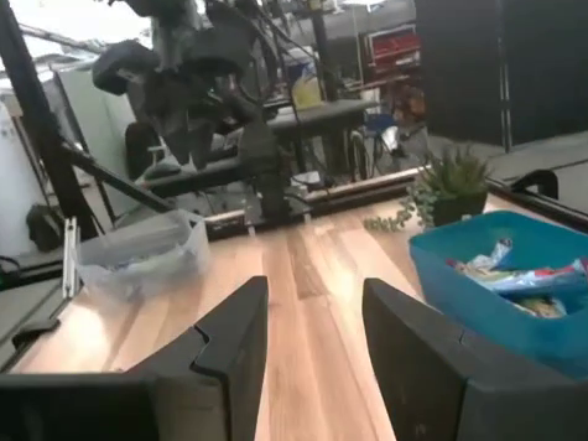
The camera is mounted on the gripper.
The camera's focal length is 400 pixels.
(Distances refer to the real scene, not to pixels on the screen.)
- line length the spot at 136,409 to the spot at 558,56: 422.4cm
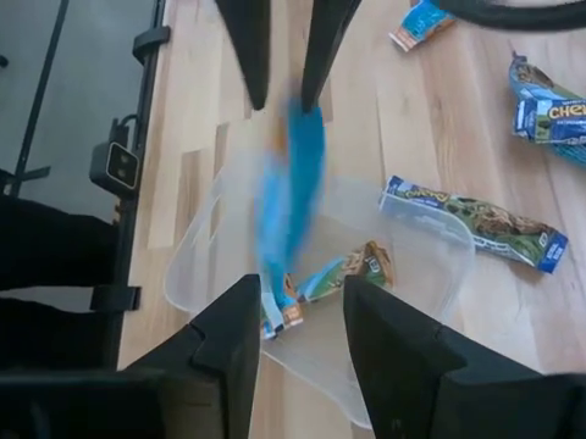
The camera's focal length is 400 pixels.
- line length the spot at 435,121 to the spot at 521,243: 13.4cm
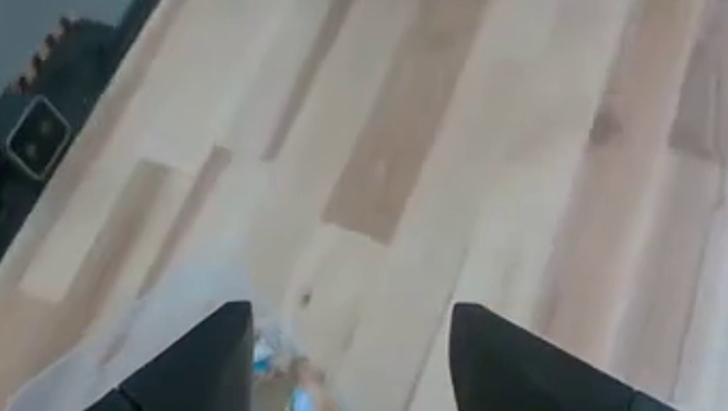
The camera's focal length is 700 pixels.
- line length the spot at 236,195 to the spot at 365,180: 8.2cm
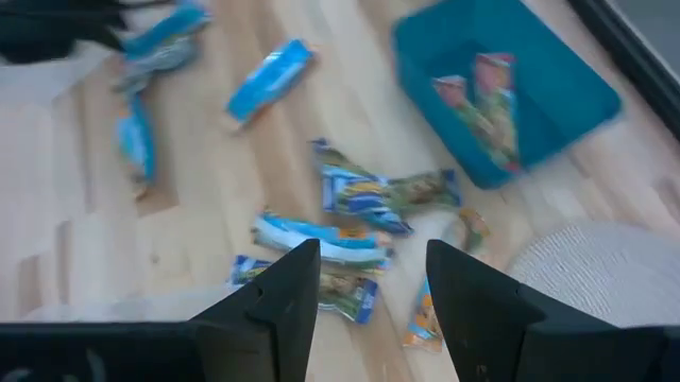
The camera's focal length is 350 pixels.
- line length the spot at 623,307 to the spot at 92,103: 59.1cm
